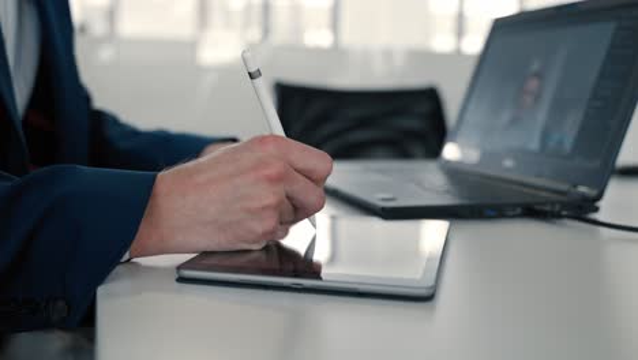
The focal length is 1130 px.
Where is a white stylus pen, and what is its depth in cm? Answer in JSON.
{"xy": [265, 100], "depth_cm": 100.2}
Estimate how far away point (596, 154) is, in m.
1.188
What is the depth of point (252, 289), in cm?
82.1
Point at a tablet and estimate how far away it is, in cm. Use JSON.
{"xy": [336, 259], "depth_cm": 87.3}
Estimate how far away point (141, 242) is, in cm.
87.7
